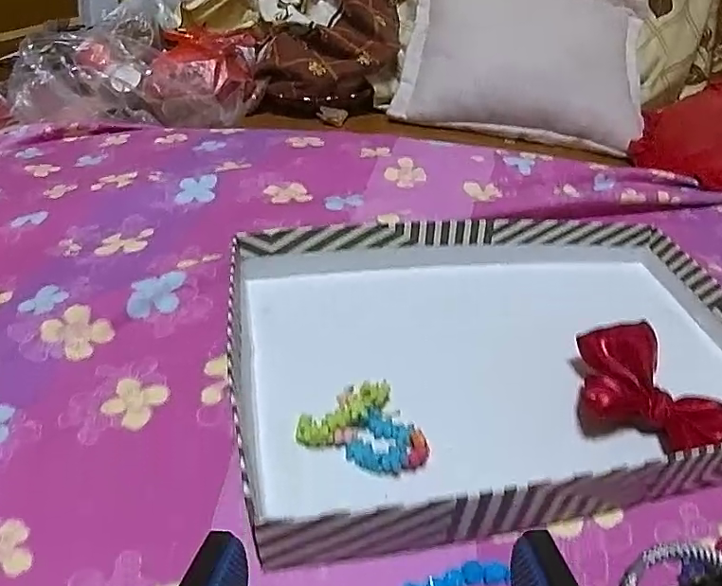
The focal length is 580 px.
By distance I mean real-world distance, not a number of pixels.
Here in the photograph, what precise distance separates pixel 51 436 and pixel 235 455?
0.104 metres

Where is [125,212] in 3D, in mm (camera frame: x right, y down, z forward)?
(-213, -79, 499)

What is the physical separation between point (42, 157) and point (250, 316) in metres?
0.469

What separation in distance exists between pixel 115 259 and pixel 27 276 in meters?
0.075

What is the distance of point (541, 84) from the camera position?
32.84 inches

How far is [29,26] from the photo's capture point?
41.59 inches

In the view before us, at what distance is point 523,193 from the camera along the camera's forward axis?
0.536 meters

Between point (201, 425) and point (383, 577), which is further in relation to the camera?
point (201, 425)

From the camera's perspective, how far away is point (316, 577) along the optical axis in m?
0.213

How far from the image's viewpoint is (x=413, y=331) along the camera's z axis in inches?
13.83

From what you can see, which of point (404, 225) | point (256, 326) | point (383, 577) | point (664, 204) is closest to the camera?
point (383, 577)

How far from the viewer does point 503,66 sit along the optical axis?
2.773ft

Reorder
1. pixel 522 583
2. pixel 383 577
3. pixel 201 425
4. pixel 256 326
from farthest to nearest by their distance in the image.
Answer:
pixel 256 326
pixel 201 425
pixel 383 577
pixel 522 583

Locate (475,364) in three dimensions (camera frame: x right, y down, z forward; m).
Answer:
(0.066, 0.040, 0.328)

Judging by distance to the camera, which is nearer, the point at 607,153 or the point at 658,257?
the point at 658,257

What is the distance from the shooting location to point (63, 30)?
0.828 meters

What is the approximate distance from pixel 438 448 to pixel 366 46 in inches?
29.21

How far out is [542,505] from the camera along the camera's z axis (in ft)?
0.722

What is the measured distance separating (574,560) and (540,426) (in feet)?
0.269

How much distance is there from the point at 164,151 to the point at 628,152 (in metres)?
0.664

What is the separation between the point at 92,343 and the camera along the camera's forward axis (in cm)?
33.6

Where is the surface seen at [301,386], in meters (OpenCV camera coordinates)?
(-0.032, 0.050, 0.307)

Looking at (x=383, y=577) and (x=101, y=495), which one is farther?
(x=101, y=495)
